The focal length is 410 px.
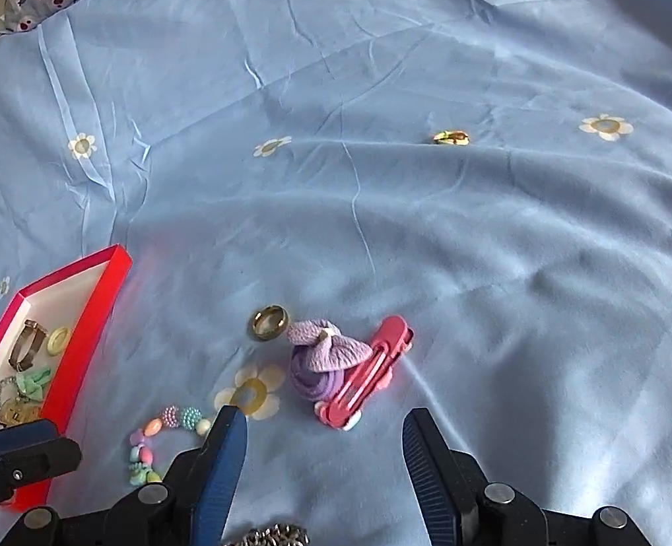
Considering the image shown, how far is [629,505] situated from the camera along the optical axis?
0.310 feet

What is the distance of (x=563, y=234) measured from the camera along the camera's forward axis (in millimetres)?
195

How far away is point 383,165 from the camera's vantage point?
12.00 inches

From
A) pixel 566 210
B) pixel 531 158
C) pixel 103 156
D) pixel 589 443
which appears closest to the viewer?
pixel 589 443

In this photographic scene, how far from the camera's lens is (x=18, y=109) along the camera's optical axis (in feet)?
1.59

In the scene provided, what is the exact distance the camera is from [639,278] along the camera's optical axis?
0.523ft

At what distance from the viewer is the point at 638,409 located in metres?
0.12

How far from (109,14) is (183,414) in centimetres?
61.0

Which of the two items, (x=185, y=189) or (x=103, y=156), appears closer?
(x=185, y=189)

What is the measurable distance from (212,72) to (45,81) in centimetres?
30.3

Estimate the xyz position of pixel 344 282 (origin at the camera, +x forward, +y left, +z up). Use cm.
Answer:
(24.4, -0.5, -0.6)

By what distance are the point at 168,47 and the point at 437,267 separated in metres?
0.52

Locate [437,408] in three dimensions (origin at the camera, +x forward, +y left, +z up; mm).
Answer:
(160, -43, -56)

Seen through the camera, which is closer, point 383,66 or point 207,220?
point 207,220

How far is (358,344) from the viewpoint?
0.18 meters

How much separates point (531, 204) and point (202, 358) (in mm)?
223

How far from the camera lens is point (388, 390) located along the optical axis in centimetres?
17.7

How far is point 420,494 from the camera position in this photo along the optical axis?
9.2 centimetres

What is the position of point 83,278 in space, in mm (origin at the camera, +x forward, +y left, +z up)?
(406, 291, -1)

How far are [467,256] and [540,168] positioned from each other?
0.08 metres

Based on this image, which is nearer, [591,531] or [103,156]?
[591,531]

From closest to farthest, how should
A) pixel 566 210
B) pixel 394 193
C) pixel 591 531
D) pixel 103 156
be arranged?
pixel 591 531
pixel 566 210
pixel 394 193
pixel 103 156

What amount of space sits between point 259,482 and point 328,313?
0.10 meters
